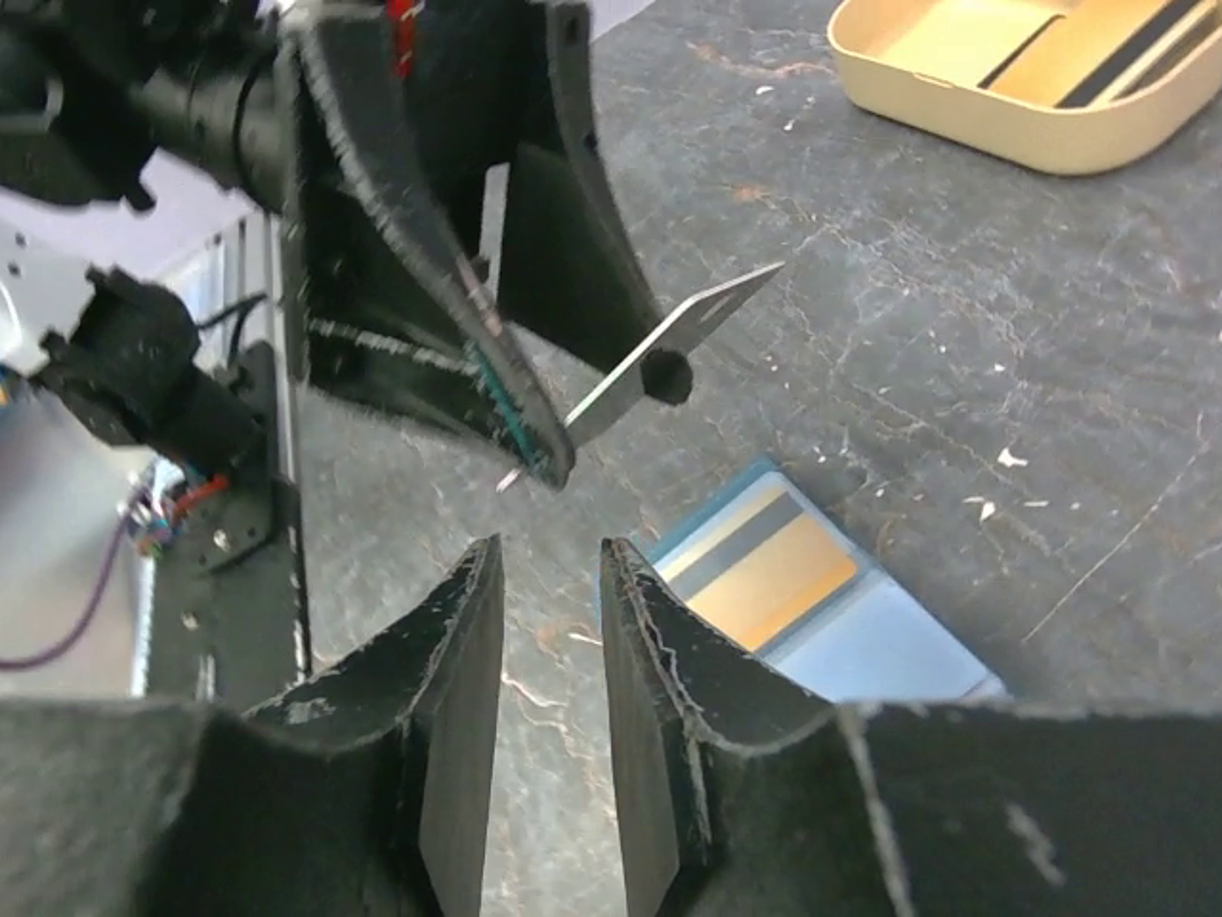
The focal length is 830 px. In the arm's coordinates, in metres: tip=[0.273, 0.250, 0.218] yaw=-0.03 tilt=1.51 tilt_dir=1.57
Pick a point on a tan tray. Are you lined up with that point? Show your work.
Tan tray: pixel (1095, 142)
Where the gripper would land, going straight down: (793, 804)
Error right in the picture ≈ 0.182 m
Error up in the picture ≈ 0.254 m
Picture right, in the arm's axes = (cos(yaw), sin(yaw)) = (cos(-0.03), sin(-0.03)) = (1.000, -0.030)
Picture up, in the arm's axes = (-sin(yaw), cos(yaw)) = (0.030, 1.000)
Move = error right × picture right + error up × picture up = 0.182 × (1.000, -0.030) + 0.254 × (0.030, 1.000) = (0.190, 0.249) m
New position = tip + move = (0.273, 0.250) + (0.190, 0.249) = (0.463, 0.499) m
Length of the move = √(0.190² + 0.249²) = 0.313 m
Lined up (within 0.02 m)? 0.313 ≥ 0.02, so no
